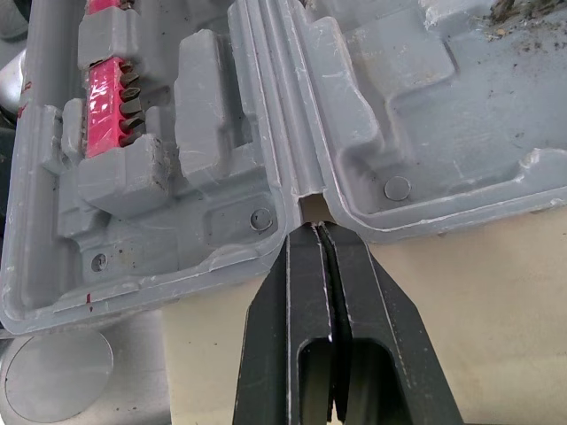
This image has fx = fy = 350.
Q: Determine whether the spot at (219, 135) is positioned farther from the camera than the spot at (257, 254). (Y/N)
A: Y
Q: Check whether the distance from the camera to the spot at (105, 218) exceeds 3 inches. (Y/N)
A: Y
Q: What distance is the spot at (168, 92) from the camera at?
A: roughly 6.0 inches
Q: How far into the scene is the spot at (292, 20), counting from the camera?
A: roughly 4.8 inches
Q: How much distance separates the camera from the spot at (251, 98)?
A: roughly 4.8 inches
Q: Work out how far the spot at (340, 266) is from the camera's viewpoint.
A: roughly 2.8 inches
